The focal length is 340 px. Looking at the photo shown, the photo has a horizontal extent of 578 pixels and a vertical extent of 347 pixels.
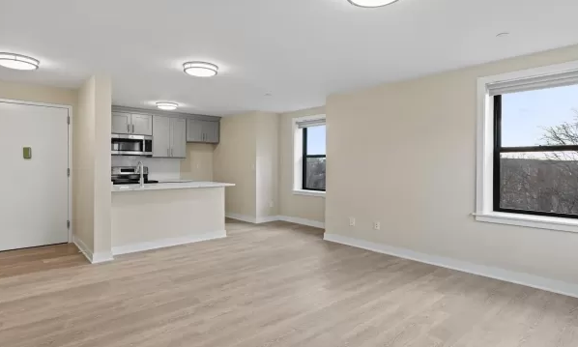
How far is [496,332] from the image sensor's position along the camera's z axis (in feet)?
8.00

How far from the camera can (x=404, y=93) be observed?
436 cm

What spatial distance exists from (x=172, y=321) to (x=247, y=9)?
2.39 m

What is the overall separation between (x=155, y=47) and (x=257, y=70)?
3.84 feet

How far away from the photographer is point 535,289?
3236 mm

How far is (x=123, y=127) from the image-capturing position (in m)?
6.59

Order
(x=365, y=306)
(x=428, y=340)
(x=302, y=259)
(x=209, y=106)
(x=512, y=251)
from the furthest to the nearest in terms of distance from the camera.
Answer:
1. (x=209, y=106)
2. (x=302, y=259)
3. (x=512, y=251)
4. (x=365, y=306)
5. (x=428, y=340)

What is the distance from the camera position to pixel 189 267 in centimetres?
403

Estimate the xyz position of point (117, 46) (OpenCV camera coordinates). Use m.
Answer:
(-1.62, -1.20, 3.25)

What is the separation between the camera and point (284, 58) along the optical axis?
356 centimetres

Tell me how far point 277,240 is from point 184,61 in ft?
9.91

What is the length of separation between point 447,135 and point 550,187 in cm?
114

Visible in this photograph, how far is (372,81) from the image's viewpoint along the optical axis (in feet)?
14.6

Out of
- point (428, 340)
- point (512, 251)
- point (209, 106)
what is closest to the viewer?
point (428, 340)

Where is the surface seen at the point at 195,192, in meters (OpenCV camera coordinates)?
(-1.46, 0.30, 5.40)

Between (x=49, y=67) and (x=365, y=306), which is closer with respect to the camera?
(x=365, y=306)

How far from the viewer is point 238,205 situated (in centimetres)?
750

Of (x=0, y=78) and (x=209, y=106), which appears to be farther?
(x=209, y=106)

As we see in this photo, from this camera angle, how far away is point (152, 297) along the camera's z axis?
123 inches

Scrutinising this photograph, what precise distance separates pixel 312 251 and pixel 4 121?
4461mm

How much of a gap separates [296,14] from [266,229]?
4.44m

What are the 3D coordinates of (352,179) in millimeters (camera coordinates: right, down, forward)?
(948, 85, 5060)

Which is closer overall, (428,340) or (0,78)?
(428,340)
